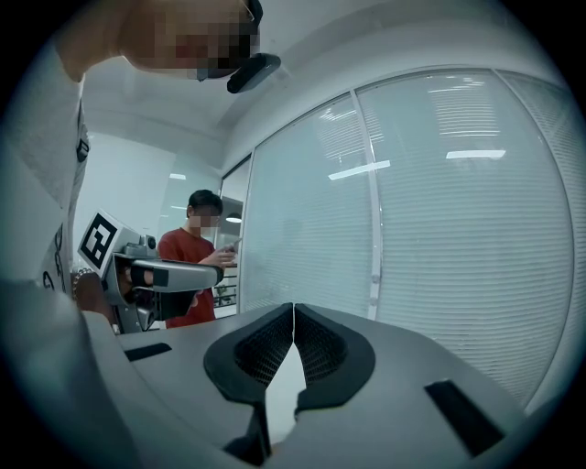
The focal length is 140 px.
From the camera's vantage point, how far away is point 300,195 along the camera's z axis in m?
0.852

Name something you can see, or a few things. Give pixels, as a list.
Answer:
- phone [235, 244]

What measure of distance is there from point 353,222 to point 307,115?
0.958 metres

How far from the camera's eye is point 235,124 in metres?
2.016

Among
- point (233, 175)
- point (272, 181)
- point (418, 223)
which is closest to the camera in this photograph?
point (418, 223)

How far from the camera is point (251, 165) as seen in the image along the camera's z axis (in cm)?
132.7

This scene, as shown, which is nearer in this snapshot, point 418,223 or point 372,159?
point 418,223

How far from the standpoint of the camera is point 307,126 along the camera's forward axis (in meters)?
0.898

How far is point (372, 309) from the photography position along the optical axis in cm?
49.1

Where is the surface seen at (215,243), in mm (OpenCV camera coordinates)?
(-1197, 153, 1959)

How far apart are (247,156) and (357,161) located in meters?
1.321

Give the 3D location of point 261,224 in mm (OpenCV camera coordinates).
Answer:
(-254, -66, 1077)

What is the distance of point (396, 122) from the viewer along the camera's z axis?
1.613 feet

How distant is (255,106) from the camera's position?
5.369ft

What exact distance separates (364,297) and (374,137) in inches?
30.96

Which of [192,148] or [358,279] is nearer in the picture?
[358,279]

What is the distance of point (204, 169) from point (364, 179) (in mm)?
2235

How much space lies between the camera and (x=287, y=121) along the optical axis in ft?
3.338
